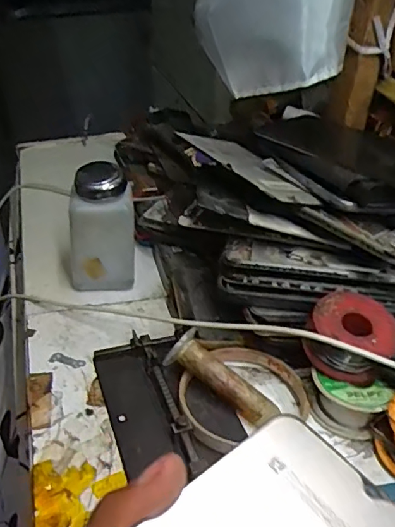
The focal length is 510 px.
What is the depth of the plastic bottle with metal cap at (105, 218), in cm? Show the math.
Edges: (99, 161), (103, 290)
Physical size: about 10.8 cm
Size in the image = sqrt((103 - 99)^2 + (290 - 161)^2) = 129 px
Depth = focal length * physical size / size in the image = 510 * 10.8 / 129 = 42.7 cm
